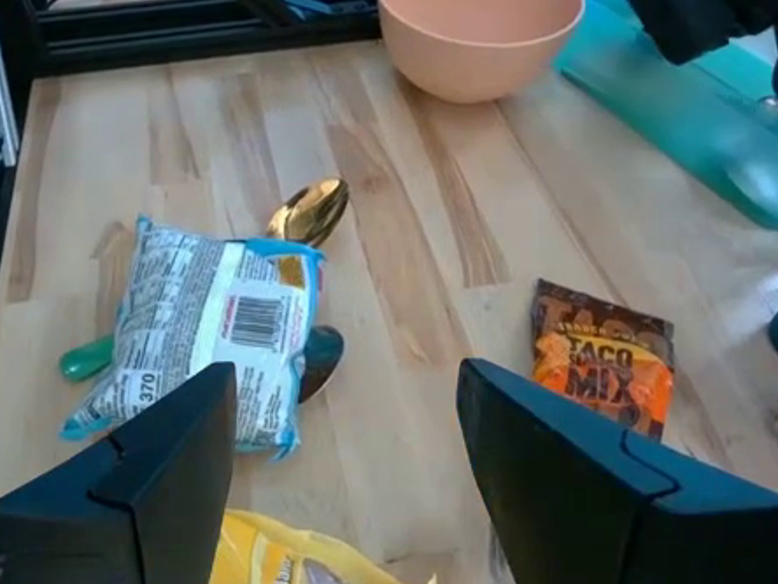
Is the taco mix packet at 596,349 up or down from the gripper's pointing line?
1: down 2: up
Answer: 1
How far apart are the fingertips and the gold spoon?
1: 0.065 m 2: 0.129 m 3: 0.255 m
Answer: 3
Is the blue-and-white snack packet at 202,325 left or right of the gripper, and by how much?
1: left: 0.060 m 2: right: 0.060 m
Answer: 1
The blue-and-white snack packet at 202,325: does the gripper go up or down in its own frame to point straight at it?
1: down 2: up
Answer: 1
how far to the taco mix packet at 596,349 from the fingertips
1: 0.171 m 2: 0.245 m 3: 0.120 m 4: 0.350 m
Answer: 2
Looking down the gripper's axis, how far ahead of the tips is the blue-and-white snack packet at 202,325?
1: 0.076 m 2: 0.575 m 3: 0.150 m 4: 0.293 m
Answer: 3
